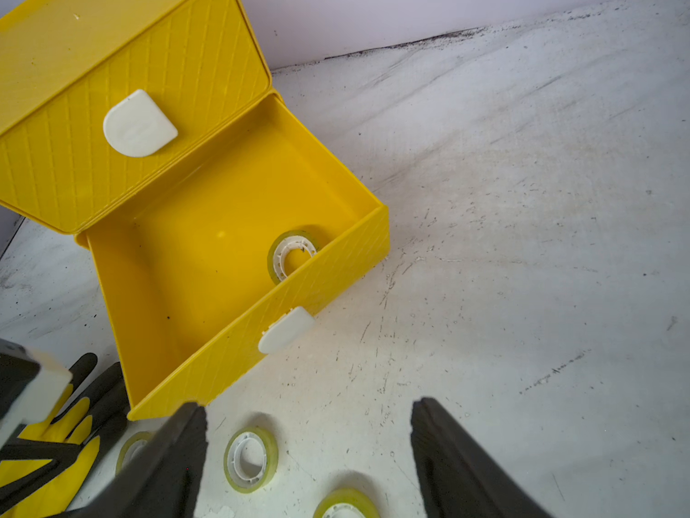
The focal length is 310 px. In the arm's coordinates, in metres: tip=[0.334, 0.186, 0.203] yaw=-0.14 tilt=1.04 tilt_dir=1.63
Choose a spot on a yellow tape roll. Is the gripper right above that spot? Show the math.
Yellow tape roll: at (345, 501)
Going straight down, the gripper lands at: (379, 432)
Gap right in the image ~ -0.027 m
Gap up in the image ~ -0.040 m
Image right, in the arm's axes = (cos(yaw), sin(yaw)) = (cos(-0.14), sin(-0.14)) = (0.990, -0.140)
Image up, in the arm's axes = (-sin(yaw), cos(yaw)) = (0.140, 0.990)
Move = gap right * image right + gap up * image up = -0.027 * (0.990, -0.140) + (-0.040) * (0.140, 0.990) = (-0.032, -0.036) m
Target = tip + move = (0.334, 0.186) + (-0.032, -0.036) = (0.302, 0.150) m
Distance to move = sqrt((-0.032)**2 + (-0.036)**2) = 0.048 m
Lined up (within 0.02 m)? 0.048 >= 0.02, so no
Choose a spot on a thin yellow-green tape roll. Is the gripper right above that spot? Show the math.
Thin yellow-green tape roll: at (245, 482)
Going straight down, the gripper lands at: (379, 432)
Gap right in the image ~ -0.109 m
Gap up in the image ~ -0.034 m
Image right, in the arm's axes = (cos(yaw), sin(yaw)) = (cos(-0.14), sin(-0.14)) = (0.990, -0.140)
Image up, in the arm's axes = (-sin(yaw), cos(yaw)) = (0.140, 0.990)
Move = gap right * image right + gap up * image up = -0.109 * (0.990, -0.140) + (-0.034) * (0.140, 0.990) = (-0.113, -0.018) m
Target = tip + move = (0.334, 0.186) + (-0.113, -0.018) = (0.221, 0.168) m
Distance to move = sqrt((-0.113)**2 + (-0.018)**2) = 0.114 m
Lined up (within 0.02 m)? 0.114 >= 0.02, so no
